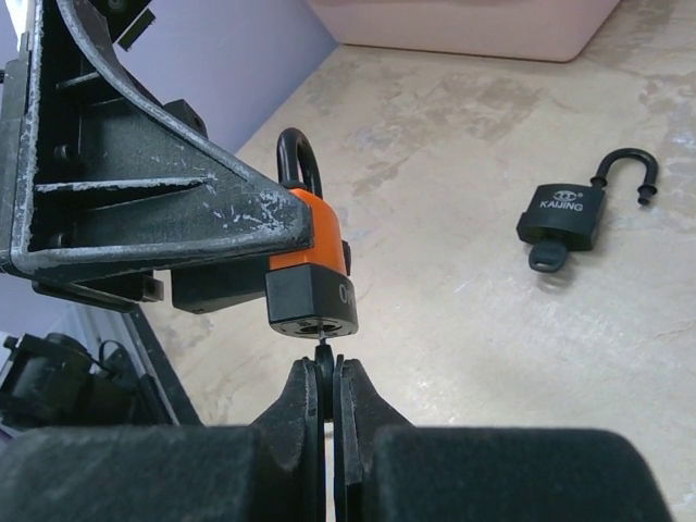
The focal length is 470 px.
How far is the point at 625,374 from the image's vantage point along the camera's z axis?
0.311 meters

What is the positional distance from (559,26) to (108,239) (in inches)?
18.15

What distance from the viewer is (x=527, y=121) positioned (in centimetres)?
47.2

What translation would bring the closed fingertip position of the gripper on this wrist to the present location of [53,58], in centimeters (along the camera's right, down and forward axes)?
(-9.1, -9.4, 0.3)

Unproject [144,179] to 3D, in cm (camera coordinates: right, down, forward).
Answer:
(-6.1, -2.4, 14.0)

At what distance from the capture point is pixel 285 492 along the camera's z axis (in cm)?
4.6

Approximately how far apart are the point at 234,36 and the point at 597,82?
0.492 m

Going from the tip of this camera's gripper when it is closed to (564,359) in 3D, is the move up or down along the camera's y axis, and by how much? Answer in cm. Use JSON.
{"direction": "down", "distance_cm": 4.2}

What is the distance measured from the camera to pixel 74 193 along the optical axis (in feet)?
0.451

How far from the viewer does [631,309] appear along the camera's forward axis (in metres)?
0.332

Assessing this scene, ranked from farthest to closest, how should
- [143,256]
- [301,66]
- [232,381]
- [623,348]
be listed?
[301,66]
[232,381]
[623,348]
[143,256]

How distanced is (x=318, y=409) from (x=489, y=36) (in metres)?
0.524

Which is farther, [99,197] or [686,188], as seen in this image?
[686,188]

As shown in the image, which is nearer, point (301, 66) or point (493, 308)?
point (493, 308)

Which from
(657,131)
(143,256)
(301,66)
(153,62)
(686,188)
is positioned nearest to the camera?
(143,256)

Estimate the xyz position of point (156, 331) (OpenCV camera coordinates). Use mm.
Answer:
(-245, 89, 594)

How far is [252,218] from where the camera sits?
0.446ft

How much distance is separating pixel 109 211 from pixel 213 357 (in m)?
0.397

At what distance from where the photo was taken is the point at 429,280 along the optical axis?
0.429m

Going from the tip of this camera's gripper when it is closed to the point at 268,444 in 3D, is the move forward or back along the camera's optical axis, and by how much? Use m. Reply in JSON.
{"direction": "back", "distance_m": 0.110}

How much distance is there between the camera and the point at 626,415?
29.8cm

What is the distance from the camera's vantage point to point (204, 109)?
707 millimetres

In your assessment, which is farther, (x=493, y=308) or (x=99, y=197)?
(x=493, y=308)

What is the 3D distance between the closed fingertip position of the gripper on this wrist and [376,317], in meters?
0.289

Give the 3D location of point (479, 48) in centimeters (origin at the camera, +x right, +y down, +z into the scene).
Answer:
(15.0, -24.4, 54.6)

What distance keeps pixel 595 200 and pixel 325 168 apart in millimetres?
328

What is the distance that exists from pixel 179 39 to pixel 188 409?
0.494 metres
